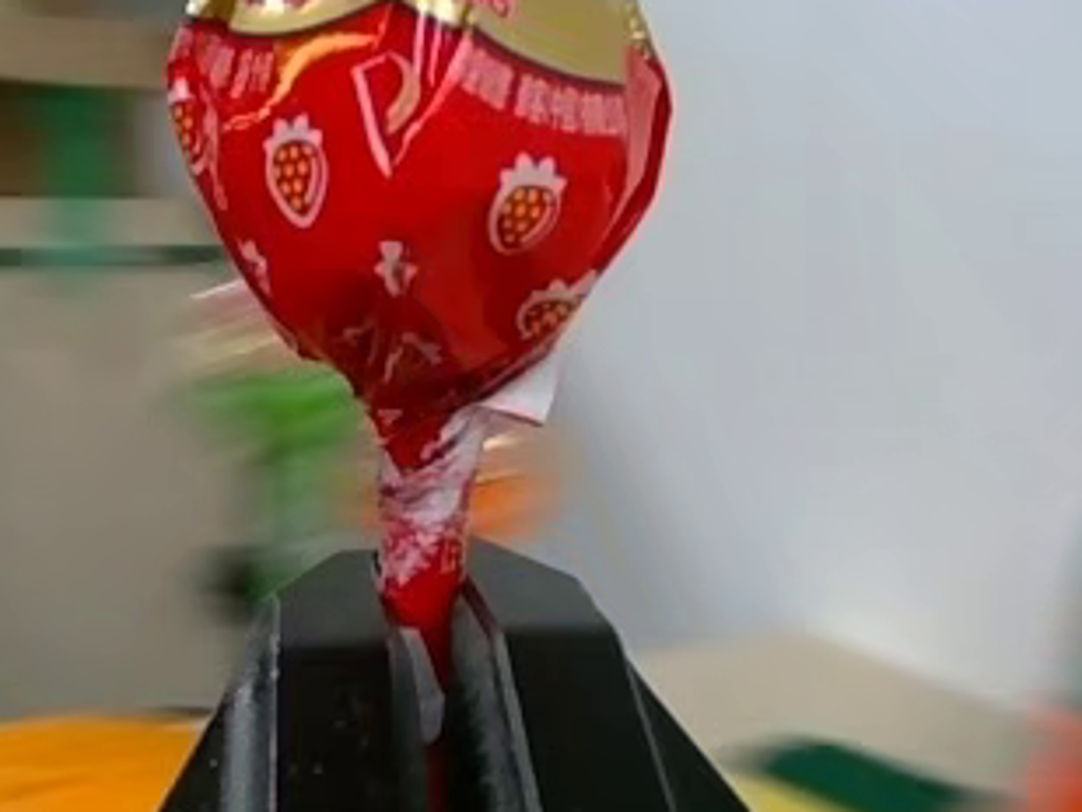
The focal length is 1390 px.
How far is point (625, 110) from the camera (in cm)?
8.4
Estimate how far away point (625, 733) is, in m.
0.071
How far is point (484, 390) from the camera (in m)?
0.087
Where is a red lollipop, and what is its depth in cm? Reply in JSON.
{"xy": [421, 120], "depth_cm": 7.9}
